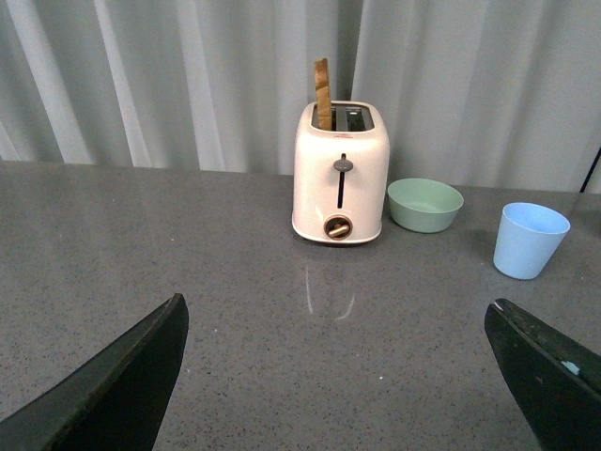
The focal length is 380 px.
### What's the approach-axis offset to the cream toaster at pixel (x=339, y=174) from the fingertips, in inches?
14.8 inches forward.

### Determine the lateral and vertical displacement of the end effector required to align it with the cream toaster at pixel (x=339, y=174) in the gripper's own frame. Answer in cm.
Move the gripper 4.2 centimetres to the right and 10.8 centimetres down.

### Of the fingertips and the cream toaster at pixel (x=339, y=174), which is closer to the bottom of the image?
The fingertips are nearer the bottom of the image than the cream toaster at pixel (x=339, y=174).

